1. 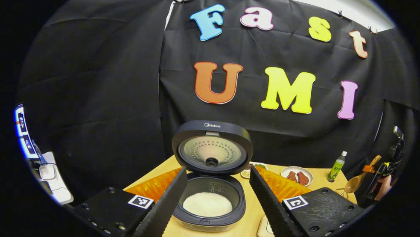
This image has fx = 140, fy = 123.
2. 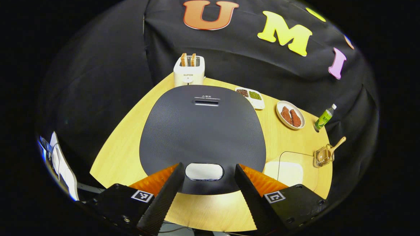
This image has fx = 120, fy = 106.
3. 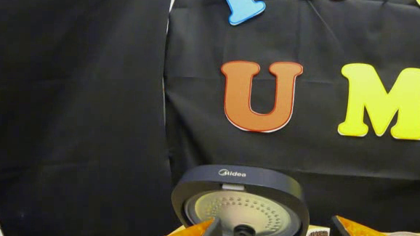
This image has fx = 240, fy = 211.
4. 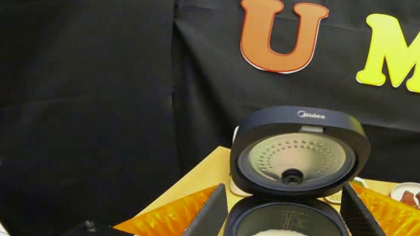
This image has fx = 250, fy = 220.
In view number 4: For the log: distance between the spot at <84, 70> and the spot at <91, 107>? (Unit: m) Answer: 0.138
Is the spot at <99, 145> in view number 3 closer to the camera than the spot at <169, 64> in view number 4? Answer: Yes
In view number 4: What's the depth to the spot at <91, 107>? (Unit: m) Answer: 0.769
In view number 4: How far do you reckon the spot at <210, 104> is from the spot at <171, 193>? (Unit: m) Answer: 0.463
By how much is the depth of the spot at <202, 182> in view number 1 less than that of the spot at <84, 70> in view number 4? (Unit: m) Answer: 0.285
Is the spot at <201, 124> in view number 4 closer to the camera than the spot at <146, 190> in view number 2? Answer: No
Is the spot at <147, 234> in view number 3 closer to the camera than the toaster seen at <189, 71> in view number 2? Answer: No
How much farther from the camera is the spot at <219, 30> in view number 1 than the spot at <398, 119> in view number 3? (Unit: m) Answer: 0.138
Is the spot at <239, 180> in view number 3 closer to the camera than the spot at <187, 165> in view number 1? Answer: Yes
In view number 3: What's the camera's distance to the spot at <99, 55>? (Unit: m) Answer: 0.783
